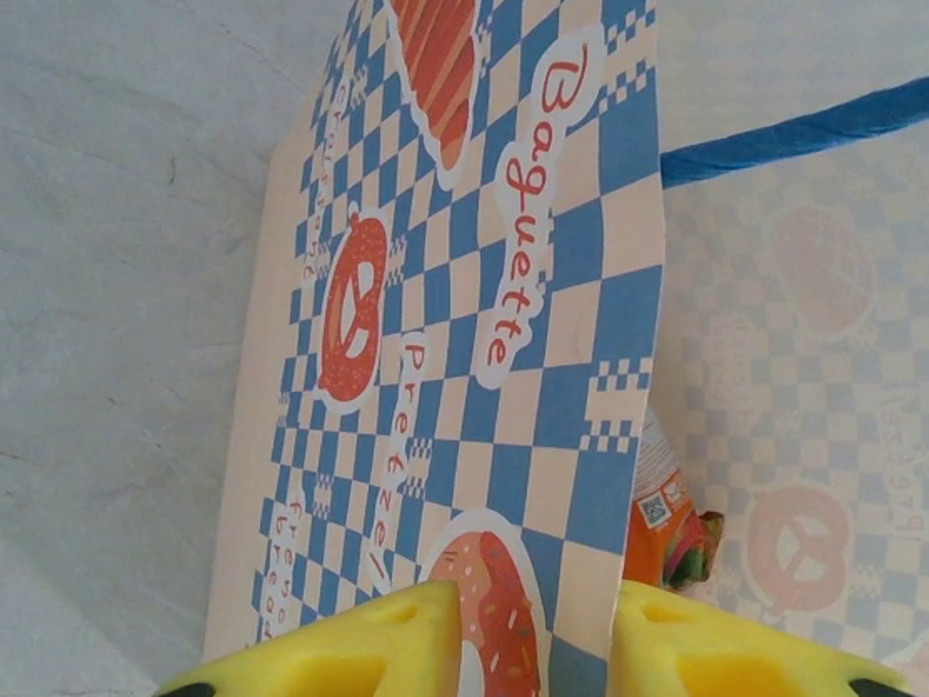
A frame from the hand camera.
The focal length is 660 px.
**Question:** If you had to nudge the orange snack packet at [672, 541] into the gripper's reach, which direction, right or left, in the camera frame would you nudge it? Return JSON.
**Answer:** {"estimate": "left"}

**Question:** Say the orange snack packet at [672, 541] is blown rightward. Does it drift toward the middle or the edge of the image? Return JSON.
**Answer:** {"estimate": "the edge"}

